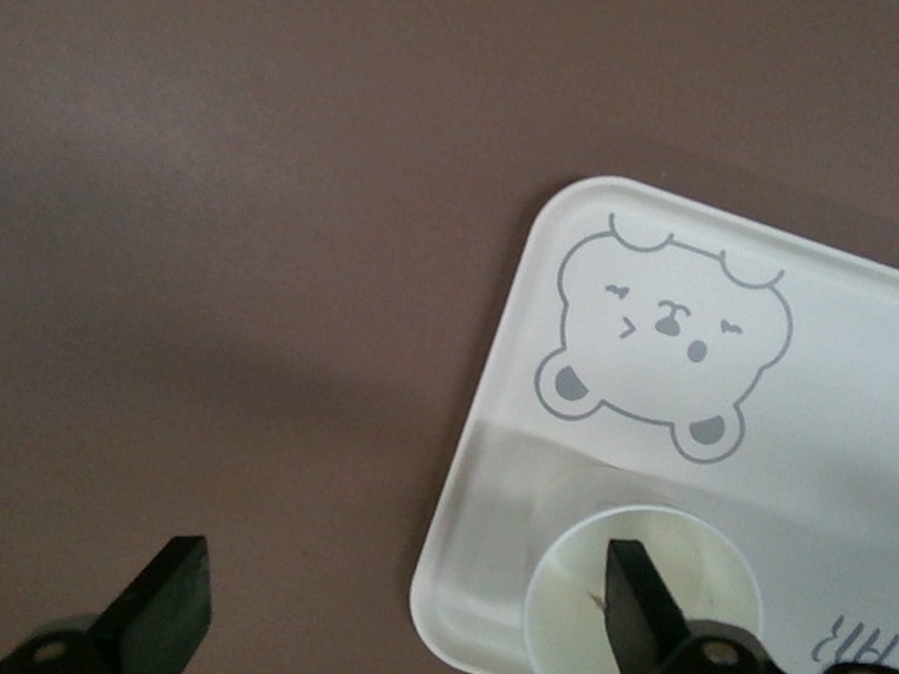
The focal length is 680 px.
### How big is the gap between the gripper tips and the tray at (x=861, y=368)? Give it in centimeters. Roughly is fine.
I'd put it at 23cm.

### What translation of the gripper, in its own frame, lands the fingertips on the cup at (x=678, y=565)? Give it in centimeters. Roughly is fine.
The gripper should go 10cm right, 4cm down and 10cm forward.

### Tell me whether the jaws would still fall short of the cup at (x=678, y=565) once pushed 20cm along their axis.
No.

